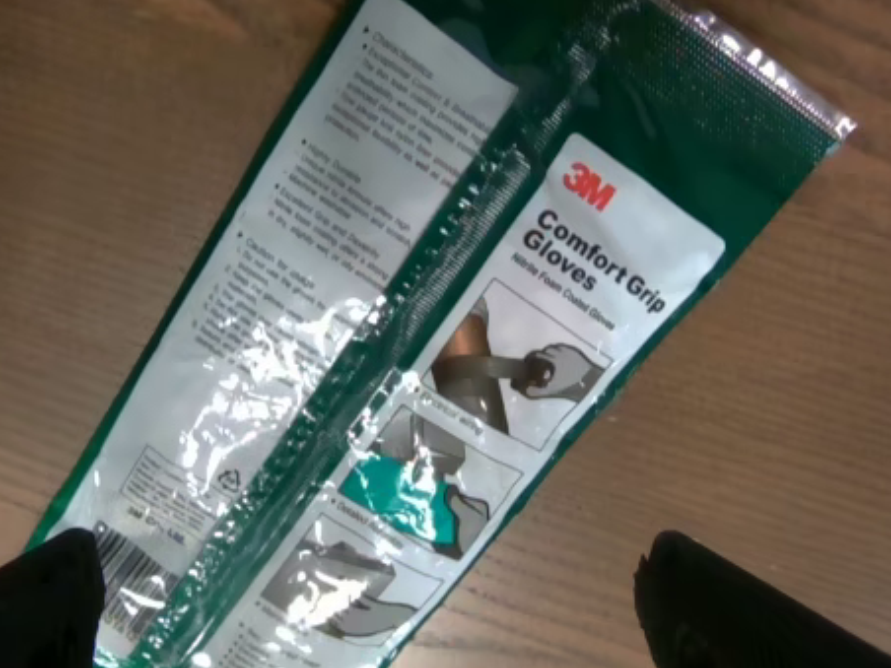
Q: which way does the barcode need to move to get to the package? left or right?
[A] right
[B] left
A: A
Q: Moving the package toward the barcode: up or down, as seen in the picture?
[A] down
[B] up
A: A
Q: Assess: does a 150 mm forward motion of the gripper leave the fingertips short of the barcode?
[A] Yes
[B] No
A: B
